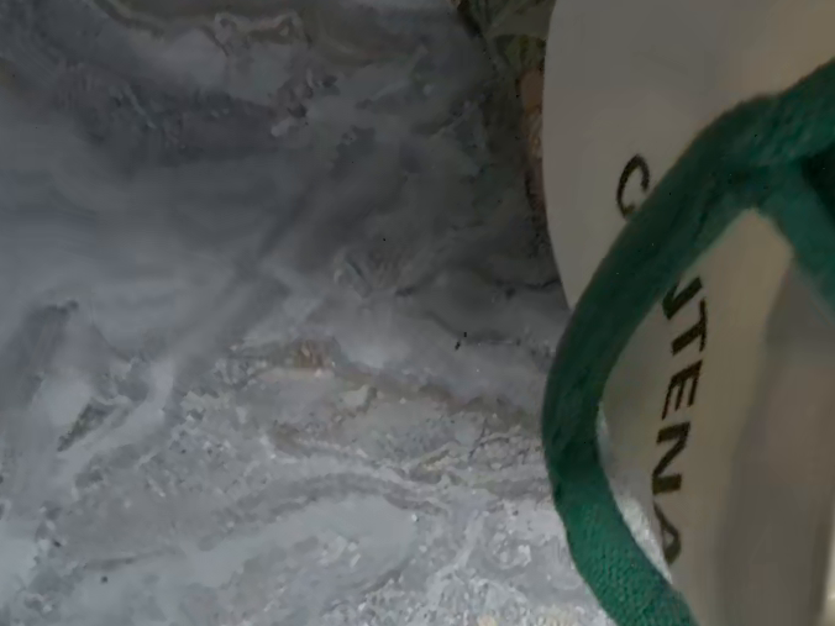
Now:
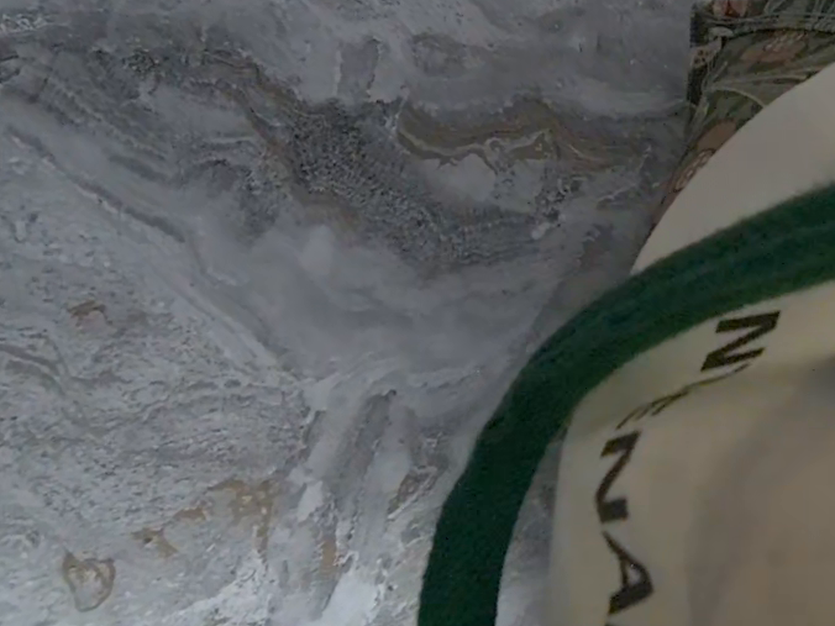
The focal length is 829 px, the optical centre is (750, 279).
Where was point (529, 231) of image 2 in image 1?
[268, 126]
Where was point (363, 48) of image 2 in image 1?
out of view
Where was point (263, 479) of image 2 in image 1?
out of view
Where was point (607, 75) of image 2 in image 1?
out of view
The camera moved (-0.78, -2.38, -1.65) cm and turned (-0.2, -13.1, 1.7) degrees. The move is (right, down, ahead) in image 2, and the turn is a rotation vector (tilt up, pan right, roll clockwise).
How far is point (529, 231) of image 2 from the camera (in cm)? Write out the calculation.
Match in image 1: (268, 126)
Lens distortion: small, but non-square pixels can throw off triangulation
Depth by eye: about 28.6 cm
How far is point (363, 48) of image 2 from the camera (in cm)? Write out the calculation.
Match in image 1: out of view, so can't triangulate
Depth by eye: about 28.1 cm
